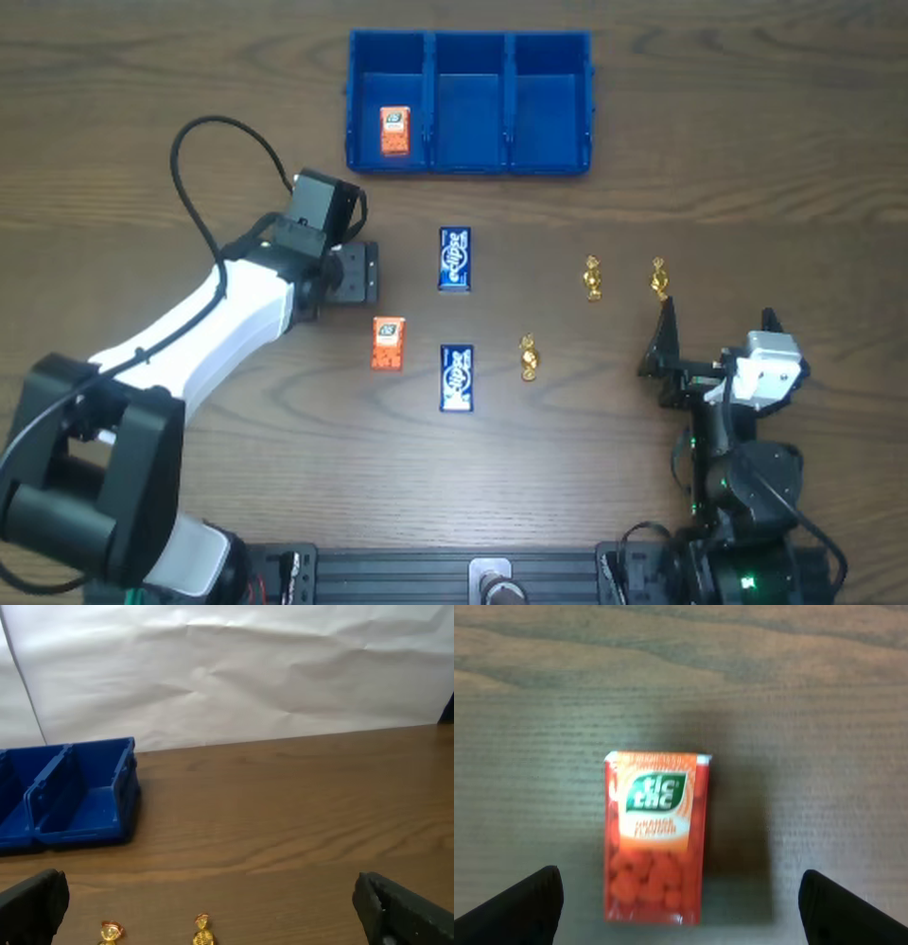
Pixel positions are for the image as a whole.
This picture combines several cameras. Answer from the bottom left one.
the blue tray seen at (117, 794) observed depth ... 0.35m.
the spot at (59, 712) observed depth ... 0.55m.
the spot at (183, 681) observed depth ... 0.55m.
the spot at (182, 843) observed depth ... 0.37m.
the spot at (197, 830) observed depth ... 0.39m.
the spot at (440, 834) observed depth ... 0.37m.
